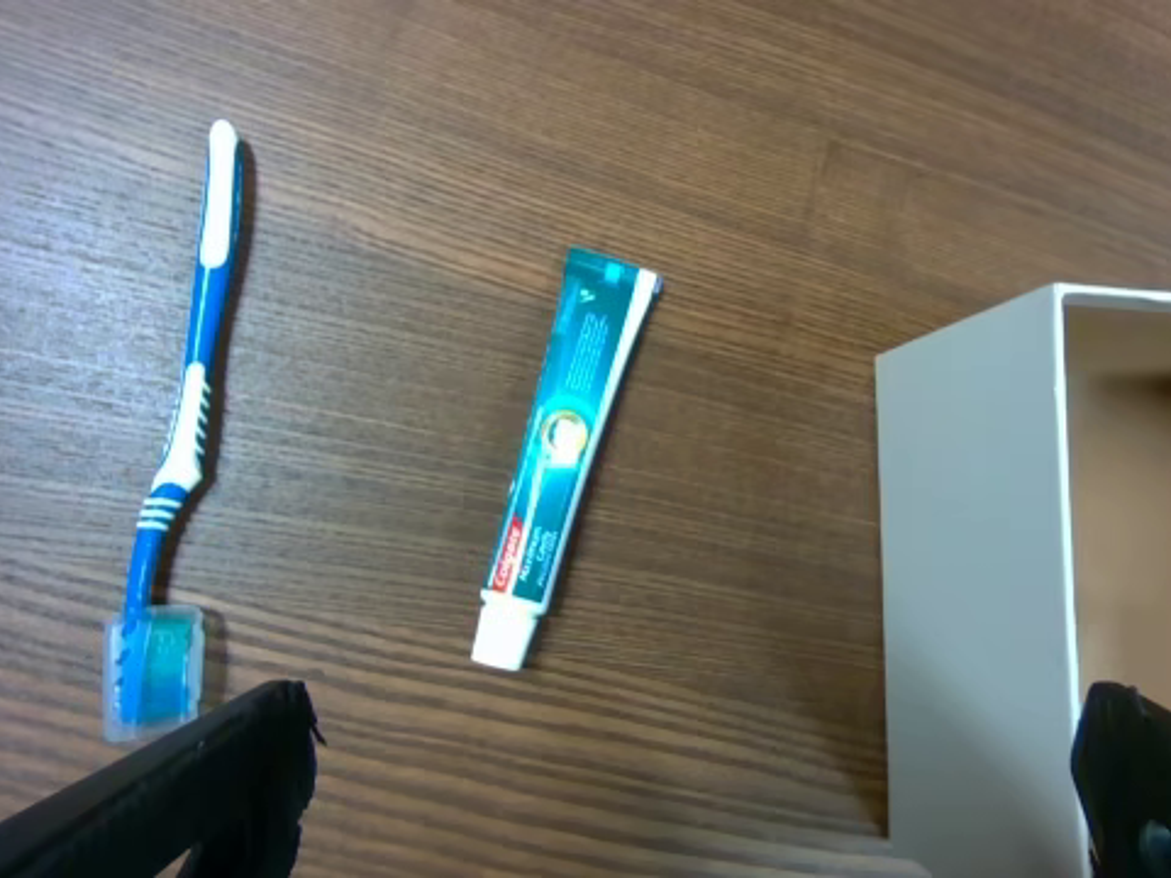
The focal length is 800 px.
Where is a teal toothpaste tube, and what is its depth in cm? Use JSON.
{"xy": [608, 289], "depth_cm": 27.7}
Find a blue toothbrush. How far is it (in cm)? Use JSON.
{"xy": [157, 632], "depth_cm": 22.4}
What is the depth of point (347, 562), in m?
0.251
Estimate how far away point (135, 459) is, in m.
0.238
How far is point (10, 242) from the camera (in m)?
0.235
